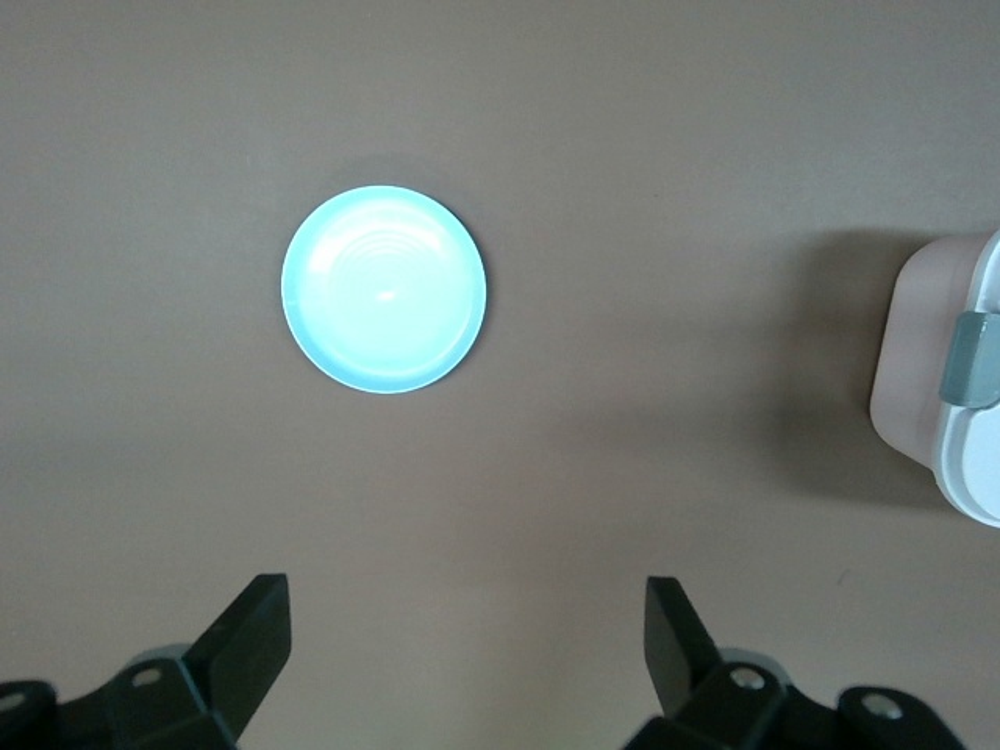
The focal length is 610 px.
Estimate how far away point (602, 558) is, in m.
0.606
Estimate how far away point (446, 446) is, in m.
0.588
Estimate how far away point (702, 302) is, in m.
0.559
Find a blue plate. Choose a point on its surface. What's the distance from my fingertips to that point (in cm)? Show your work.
Where the fingertips would meet: at (466, 610), depth ≈ 16.4 cm
Blue plate: at (382, 289), depth ≈ 55.5 cm
Ahead = object depth − fingertip depth = 55.5 − 16.4 = 39.1 cm
Right of the fingertips ≈ -10.2 cm
Down from the fingertips ≈ -14.6 cm
Straight-line distance = √(ahead² + right² + down²) = √(39.1² + (-10.2)² + (-14.6)²) = 43.0 cm
